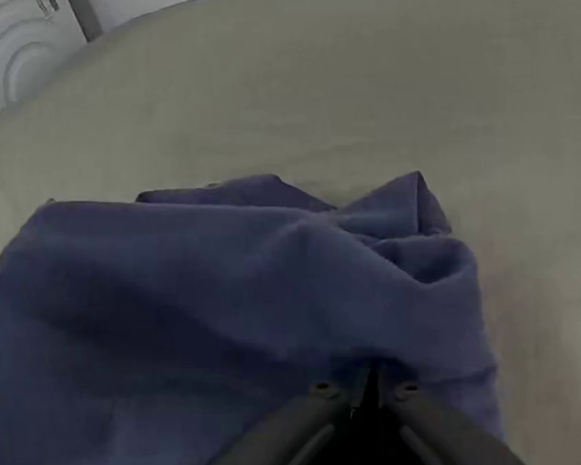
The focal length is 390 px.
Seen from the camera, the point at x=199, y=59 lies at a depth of 458mm.
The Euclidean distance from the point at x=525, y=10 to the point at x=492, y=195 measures 275mm.
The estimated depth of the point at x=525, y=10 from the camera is 293mm.
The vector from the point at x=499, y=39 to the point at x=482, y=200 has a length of 193mm.
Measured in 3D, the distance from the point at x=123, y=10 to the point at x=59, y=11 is 242mm.
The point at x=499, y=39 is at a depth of 260mm.
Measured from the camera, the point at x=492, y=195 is 158mm away.
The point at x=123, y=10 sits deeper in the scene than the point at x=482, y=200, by 1055mm.
